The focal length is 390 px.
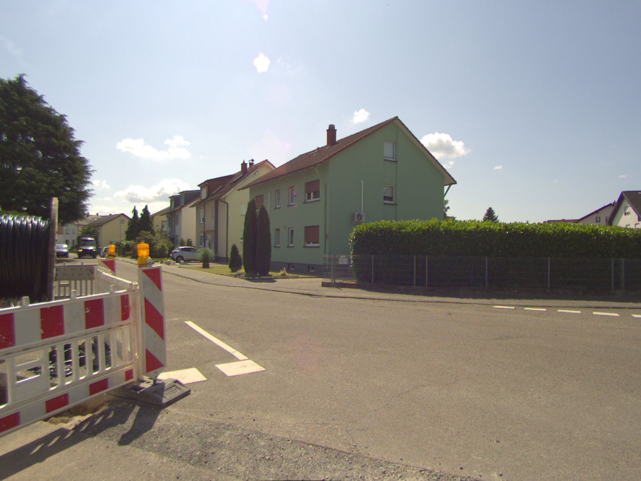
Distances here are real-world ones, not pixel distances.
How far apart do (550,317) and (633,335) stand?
193 centimetres

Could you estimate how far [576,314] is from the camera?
30.3 ft

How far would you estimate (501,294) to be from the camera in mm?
13119

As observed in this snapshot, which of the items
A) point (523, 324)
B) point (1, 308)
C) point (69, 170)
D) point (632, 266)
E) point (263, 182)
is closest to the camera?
point (523, 324)

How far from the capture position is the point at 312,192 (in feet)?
82.0

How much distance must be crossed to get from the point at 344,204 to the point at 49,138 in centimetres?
3603

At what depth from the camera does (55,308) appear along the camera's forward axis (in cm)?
900

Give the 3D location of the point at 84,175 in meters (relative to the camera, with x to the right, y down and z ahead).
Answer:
(-25.52, -6.72, 41.61)

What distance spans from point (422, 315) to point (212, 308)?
4605mm

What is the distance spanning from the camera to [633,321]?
8346mm

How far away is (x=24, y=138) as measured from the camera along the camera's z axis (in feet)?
135

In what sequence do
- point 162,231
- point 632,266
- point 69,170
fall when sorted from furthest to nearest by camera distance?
point 162,231 > point 69,170 > point 632,266

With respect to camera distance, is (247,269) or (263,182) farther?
(263,182)

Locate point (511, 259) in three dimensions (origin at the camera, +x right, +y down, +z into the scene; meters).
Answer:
(6.88, 0.66, 14.60)

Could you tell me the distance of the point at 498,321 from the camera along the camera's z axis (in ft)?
26.0

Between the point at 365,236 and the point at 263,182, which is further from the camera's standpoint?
the point at 263,182

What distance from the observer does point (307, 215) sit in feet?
82.1

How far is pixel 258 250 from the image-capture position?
1899cm

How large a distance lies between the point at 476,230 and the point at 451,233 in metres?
0.93

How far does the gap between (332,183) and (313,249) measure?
4.07 metres

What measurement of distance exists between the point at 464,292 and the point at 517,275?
2611mm

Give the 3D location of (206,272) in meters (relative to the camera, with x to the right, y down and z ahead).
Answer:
(-6.03, 1.63, 20.57)
